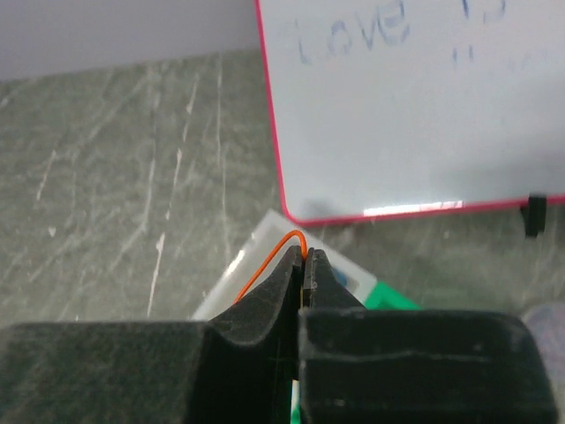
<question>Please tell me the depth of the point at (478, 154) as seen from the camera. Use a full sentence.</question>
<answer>Relative to the camera, the point at (478, 154) sits at a depth of 32.1 centimetres.</answer>
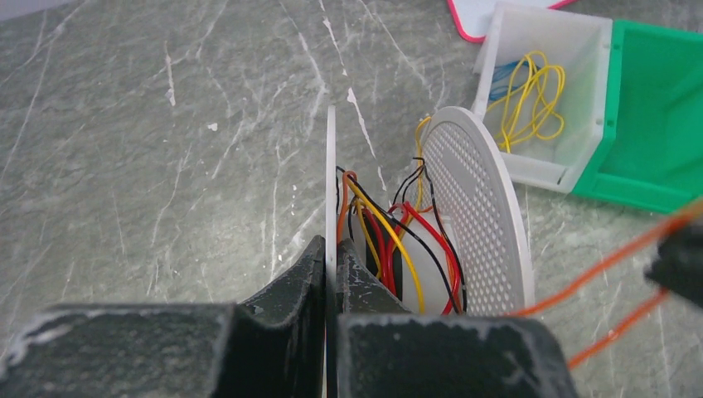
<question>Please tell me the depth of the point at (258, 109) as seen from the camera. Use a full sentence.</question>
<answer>Relative to the camera, the point at (258, 109) sits at a depth of 45.4 centimetres.</answer>
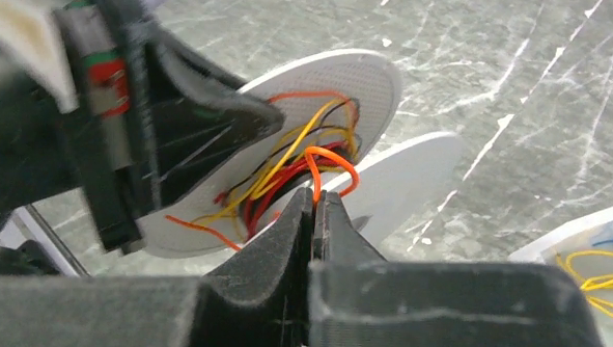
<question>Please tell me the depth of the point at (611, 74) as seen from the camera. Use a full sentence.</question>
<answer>Relative to the camera, the point at (611, 74) sits at a depth of 48.2 centimetres.</answer>
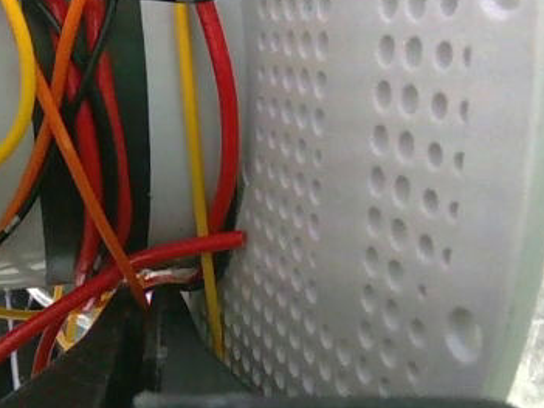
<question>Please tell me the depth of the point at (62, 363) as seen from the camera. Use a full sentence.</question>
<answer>Relative to the camera, the point at (62, 363) sits at a depth of 9.4 centimetres.</answer>
